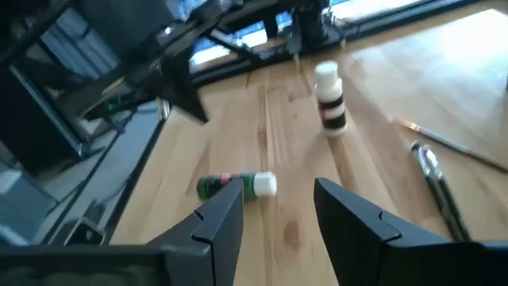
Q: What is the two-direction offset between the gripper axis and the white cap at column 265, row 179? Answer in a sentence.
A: In the gripper's own frame, pointing the fingers straight at the white cap at column 265, row 179 calls for a shift of 0.3 cm left and 9.2 cm down.
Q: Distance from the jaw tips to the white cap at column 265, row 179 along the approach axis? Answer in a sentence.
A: Moving straight along its axis, the tool tip reaches the level of the white cap at column 265, row 179 after 17.5 cm.
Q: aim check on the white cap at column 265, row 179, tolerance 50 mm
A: no
